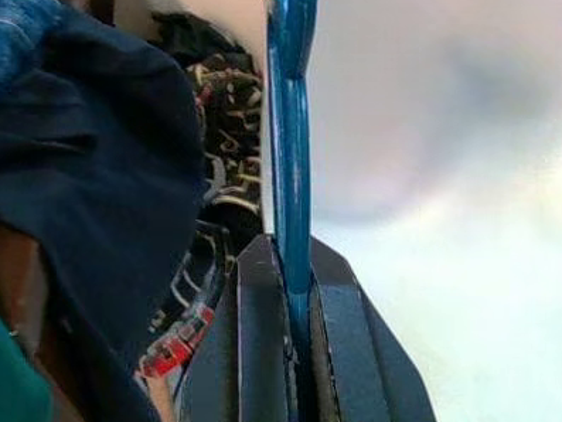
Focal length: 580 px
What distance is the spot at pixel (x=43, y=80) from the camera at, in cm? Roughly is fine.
31

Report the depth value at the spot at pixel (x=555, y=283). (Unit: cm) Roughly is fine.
57

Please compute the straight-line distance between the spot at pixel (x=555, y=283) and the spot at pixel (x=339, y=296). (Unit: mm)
548

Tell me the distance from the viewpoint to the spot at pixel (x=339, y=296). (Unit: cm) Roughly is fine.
8

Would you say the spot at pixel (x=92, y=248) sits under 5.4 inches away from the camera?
No

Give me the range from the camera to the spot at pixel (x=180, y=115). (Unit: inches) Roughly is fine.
15

